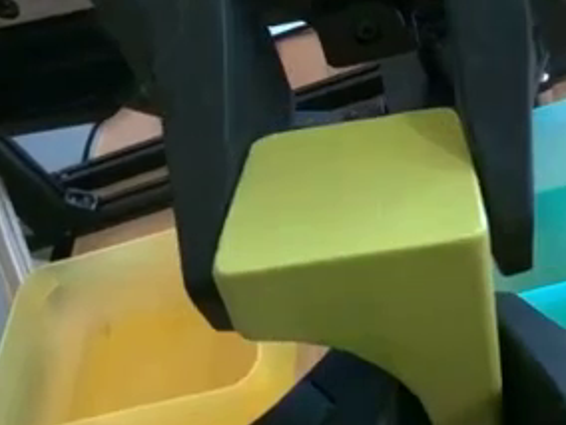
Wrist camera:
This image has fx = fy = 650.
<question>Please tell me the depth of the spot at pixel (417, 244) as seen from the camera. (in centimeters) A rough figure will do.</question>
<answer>I'd estimate 7cm.</answer>
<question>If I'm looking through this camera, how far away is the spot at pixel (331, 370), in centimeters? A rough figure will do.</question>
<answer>8cm from the camera.</answer>
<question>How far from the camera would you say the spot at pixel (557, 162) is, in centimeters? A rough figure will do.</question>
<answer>The spot at pixel (557, 162) sits about 41cm away.</answer>
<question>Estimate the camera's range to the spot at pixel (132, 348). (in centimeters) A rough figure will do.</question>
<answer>Roughly 49cm.</answer>
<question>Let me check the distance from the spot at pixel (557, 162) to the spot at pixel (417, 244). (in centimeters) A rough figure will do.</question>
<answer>They're about 38cm apart.</answer>
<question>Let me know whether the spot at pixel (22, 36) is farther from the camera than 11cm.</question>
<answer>Yes.</answer>
